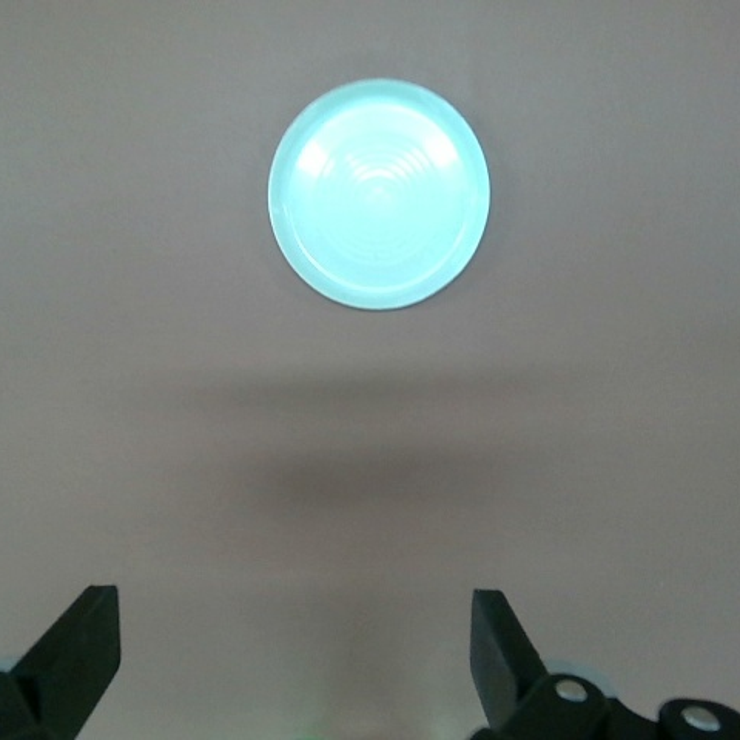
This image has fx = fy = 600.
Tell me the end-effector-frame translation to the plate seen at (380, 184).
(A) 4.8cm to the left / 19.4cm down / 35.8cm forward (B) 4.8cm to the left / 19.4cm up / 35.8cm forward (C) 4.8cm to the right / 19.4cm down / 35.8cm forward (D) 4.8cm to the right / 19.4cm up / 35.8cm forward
D
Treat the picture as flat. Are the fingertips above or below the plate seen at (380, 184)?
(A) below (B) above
A
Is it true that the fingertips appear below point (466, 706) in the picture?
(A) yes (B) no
B
